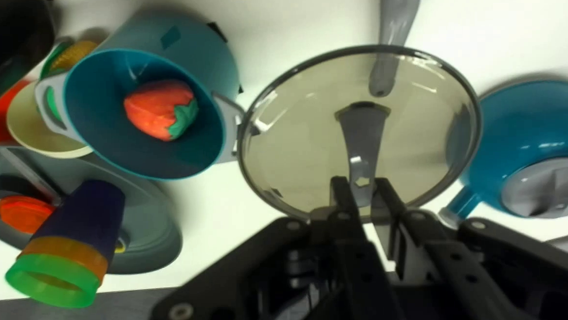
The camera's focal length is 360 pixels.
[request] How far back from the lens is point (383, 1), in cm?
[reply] It's 24.2 cm away.
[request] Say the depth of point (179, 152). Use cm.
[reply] Maybe 30.7 cm.
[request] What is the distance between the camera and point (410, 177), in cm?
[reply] 17.5 cm or so.
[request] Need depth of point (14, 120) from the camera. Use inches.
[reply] The depth is 11.5 in.
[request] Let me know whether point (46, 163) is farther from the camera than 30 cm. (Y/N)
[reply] Y
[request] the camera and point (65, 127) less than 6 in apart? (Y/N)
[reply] N
